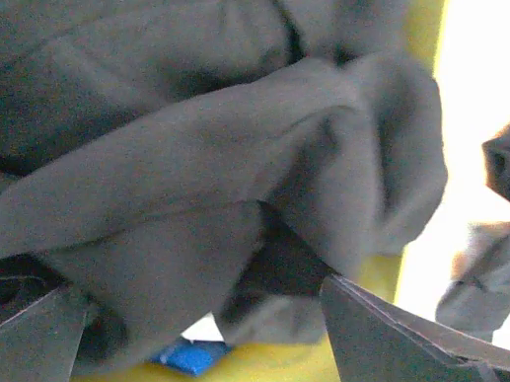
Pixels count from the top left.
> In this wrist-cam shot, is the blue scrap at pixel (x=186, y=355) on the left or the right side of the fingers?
left
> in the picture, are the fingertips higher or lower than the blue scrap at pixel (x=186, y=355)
higher
